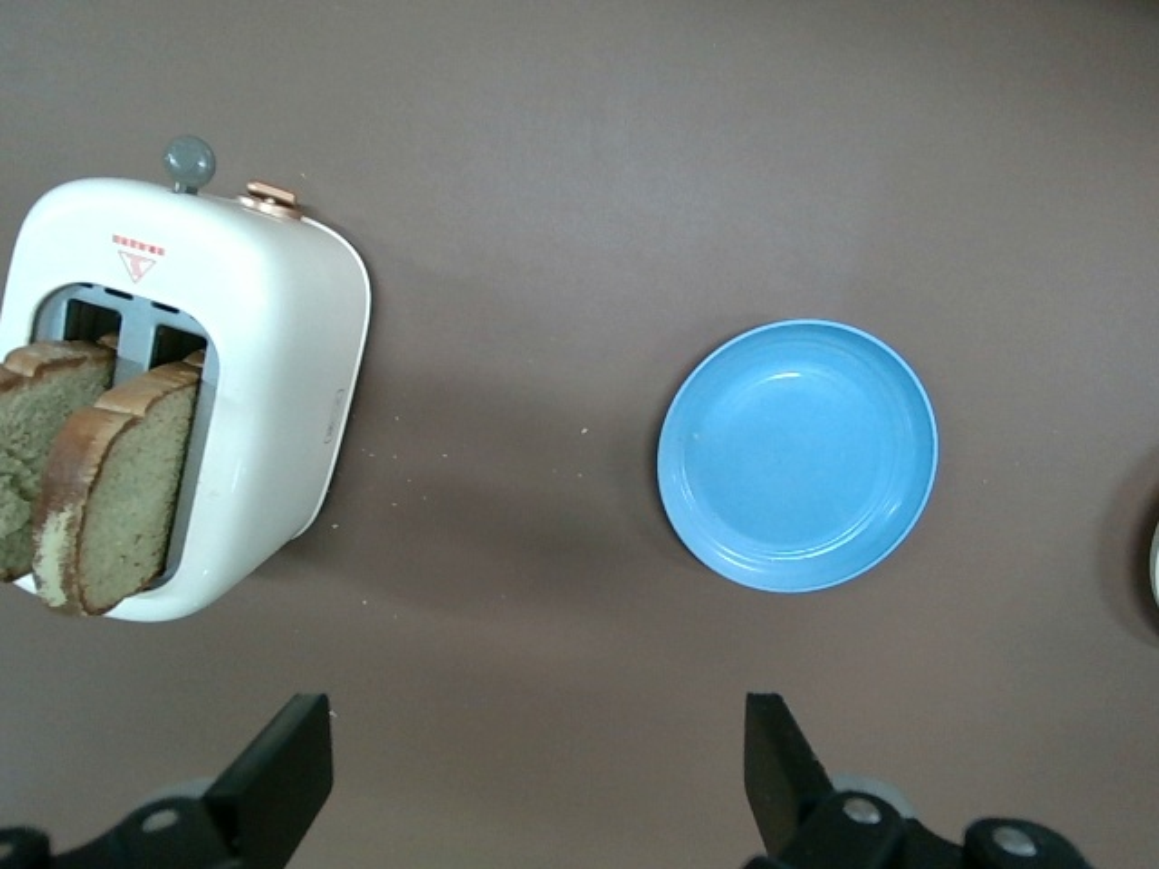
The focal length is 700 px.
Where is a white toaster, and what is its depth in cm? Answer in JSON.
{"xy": [243, 279], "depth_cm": 33.2}
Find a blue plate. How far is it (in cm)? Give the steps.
Pixel: (799, 435)
Edge pixels: (658, 456), (937, 456)
Apparent size = 937 - 658 = 279 px
Actual size ≈ 20.0 cm
Distance = focal length · actual size / apparent size = 700 · 20.0 / 279 = 50.2 cm
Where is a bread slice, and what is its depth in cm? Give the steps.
Pixel: (105, 506)
Edge pixels: (85, 613), (129, 382)
Apparent size = √((129 - 85)² + (613 - 382)²) = 235 px
Actual size ≈ 10.4 cm
Distance = focal length · actual size / apparent size = 700 · 10.4 / 235 = 31.0 cm
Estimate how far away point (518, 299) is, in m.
0.494
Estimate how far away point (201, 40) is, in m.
0.455
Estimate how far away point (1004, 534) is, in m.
0.539
